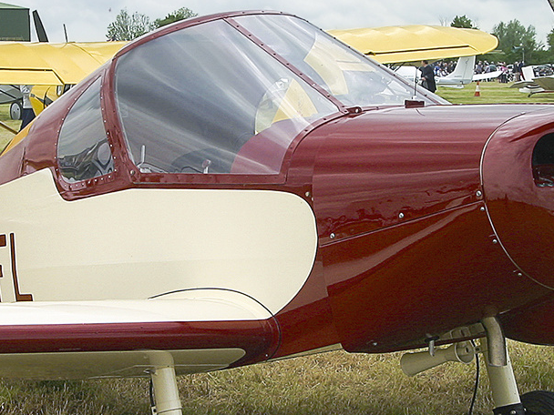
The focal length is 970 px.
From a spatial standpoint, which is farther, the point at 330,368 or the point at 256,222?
the point at 330,368

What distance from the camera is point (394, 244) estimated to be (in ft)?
9.79

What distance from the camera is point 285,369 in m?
5.81

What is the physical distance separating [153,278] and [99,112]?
2.47ft

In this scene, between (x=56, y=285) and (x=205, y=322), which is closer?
(x=205, y=322)

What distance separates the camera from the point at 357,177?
10.0ft

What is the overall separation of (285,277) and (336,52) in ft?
3.46

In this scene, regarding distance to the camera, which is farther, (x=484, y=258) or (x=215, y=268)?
(x=215, y=268)

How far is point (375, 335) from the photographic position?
3152 millimetres

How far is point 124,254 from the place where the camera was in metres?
3.68

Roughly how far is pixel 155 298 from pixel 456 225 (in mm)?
1198

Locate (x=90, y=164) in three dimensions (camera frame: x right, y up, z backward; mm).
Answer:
(-744, 171, -3874)

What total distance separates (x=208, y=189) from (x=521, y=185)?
114 cm

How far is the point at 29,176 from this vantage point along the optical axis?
4217 millimetres

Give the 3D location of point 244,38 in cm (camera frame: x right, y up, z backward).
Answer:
(-12, 62, -368)

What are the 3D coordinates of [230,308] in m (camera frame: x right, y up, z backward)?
(-0.15, -0.34, -3.23)

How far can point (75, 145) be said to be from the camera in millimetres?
3977

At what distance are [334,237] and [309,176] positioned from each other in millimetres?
223

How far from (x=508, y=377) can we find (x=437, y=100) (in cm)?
115

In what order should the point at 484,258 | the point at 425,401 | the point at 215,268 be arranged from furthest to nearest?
the point at 425,401
the point at 215,268
the point at 484,258

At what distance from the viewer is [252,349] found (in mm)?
3209

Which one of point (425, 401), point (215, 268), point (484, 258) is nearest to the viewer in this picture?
point (484, 258)

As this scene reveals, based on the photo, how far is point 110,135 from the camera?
3780 mm
